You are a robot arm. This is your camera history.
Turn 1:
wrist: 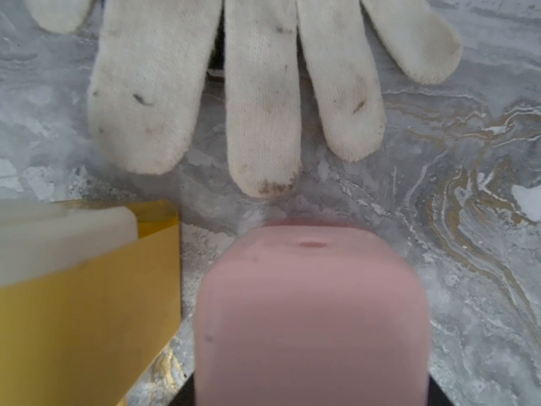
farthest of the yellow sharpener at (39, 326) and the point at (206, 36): point at (206, 36)
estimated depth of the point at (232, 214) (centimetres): 14
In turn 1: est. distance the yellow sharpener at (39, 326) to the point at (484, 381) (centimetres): 18
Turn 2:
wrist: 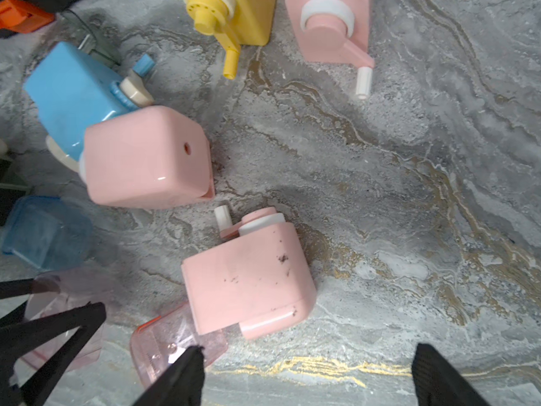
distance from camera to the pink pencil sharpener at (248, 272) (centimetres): 19
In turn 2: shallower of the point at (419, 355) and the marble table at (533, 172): point at (419, 355)
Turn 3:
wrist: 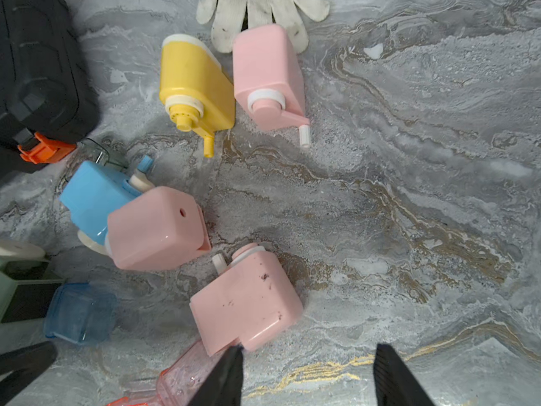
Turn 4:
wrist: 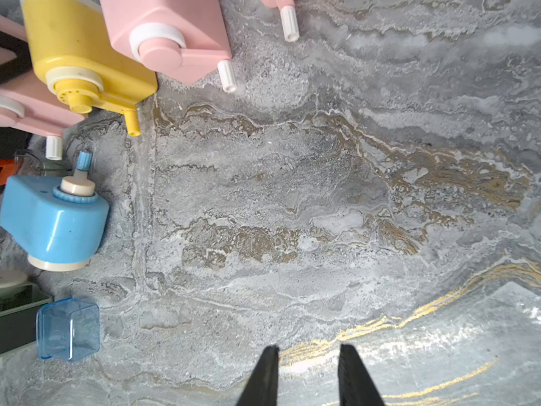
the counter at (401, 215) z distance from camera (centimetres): 19
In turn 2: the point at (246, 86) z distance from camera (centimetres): 27
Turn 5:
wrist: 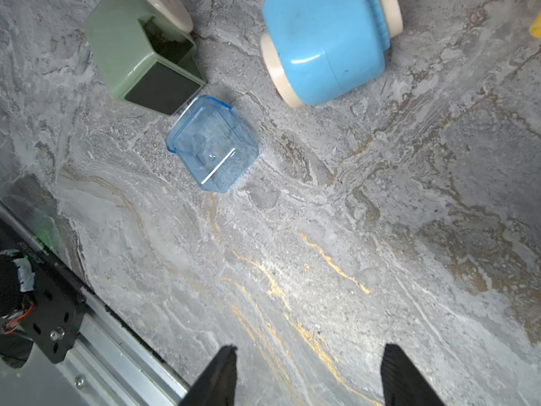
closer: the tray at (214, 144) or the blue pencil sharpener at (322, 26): blue pencil sharpener
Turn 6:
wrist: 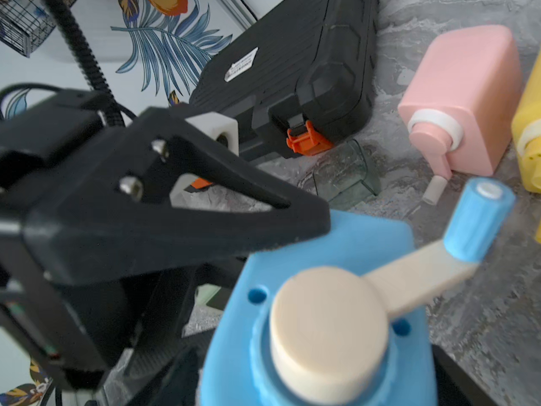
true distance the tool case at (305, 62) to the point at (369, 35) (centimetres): 9
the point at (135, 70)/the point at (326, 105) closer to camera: point at (326, 105)
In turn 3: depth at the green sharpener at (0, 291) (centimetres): 34
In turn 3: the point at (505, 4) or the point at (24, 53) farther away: point at (24, 53)
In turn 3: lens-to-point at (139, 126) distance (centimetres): 41
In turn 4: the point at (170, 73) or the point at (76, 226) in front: point at (170, 73)
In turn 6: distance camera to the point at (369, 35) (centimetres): 33
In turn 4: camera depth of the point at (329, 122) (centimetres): 22
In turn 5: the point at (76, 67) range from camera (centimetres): 34
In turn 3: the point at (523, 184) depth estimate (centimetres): 23
